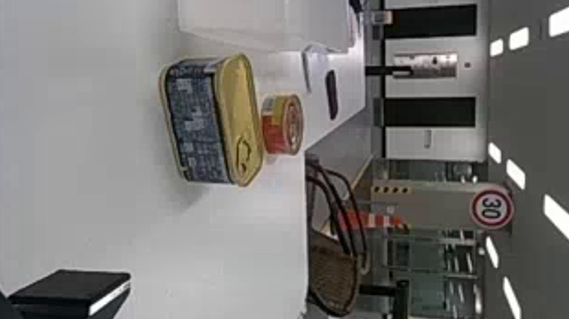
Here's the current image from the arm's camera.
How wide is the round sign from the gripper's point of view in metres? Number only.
0.44

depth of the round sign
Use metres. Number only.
4.58

